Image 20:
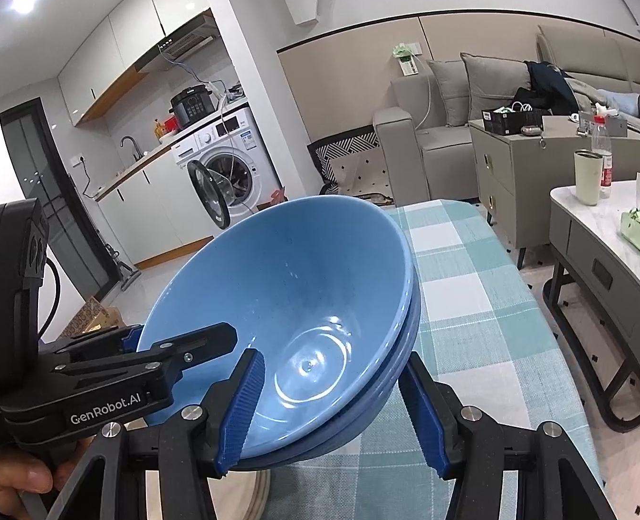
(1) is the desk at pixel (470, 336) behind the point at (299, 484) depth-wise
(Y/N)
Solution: Y
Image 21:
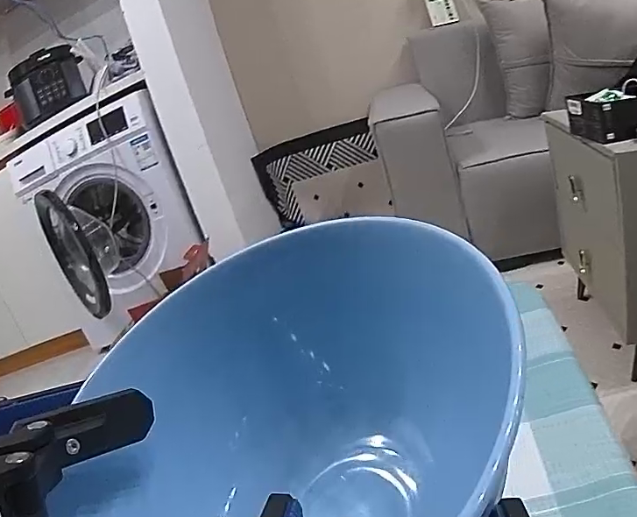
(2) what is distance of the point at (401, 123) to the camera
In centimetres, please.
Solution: 133.9cm
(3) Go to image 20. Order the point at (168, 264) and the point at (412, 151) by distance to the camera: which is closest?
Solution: the point at (412, 151)
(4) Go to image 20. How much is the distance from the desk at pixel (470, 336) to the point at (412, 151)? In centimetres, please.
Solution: 120.8cm
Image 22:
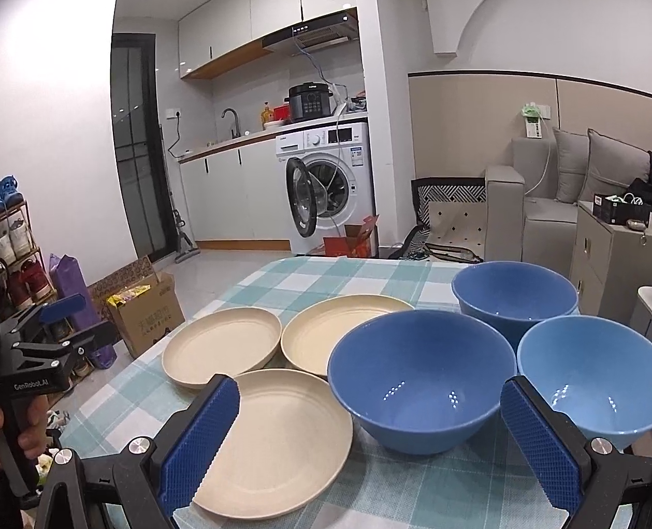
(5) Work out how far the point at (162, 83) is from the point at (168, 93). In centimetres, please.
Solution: 12.5cm
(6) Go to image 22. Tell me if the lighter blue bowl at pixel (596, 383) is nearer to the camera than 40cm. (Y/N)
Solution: Y
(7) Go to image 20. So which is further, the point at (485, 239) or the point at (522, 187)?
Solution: the point at (522, 187)
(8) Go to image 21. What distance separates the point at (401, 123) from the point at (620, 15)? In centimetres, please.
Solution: 81.9cm
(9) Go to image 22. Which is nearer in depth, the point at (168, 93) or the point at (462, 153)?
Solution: the point at (462, 153)
